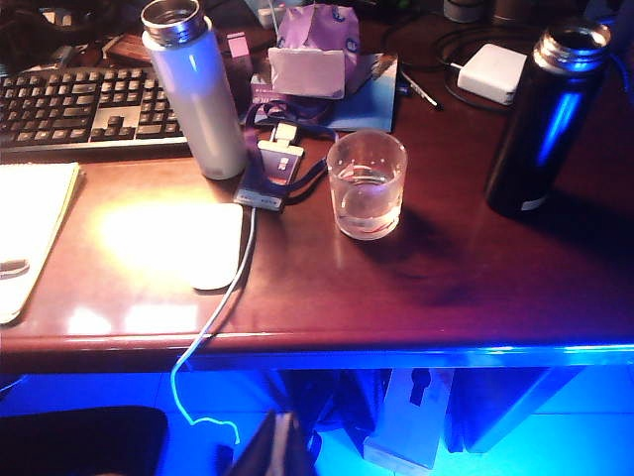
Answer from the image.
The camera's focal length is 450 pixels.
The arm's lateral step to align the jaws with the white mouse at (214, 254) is 115 millimetres to the left.
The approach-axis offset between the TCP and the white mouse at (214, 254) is 353 millimetres.
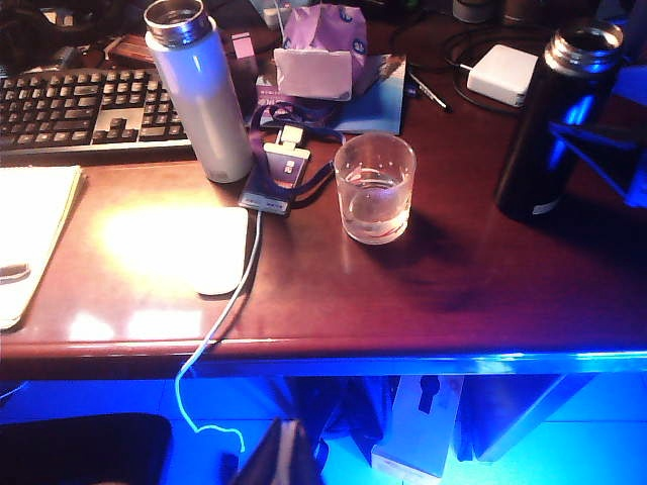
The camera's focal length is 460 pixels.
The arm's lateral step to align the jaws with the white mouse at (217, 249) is 118 millimetres to the left.
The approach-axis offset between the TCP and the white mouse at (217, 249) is 365 millimetres.
